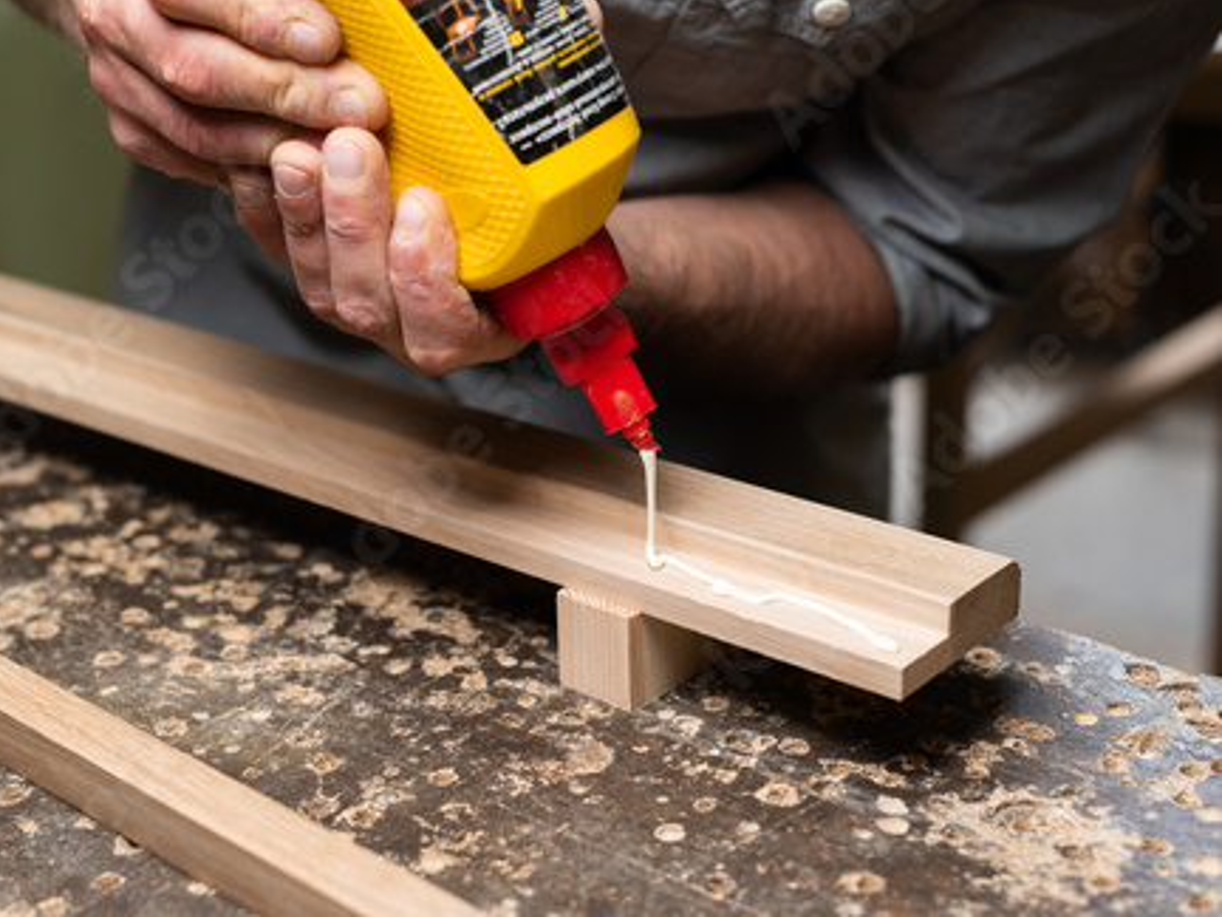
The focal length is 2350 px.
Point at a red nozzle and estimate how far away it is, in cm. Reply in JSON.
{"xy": [584, 332], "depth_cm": 82.7}
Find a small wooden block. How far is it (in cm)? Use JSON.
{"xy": [623, 652], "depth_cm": 83.2}
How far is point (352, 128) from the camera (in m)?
0.795
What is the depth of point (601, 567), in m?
0.837
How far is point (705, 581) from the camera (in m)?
0.822
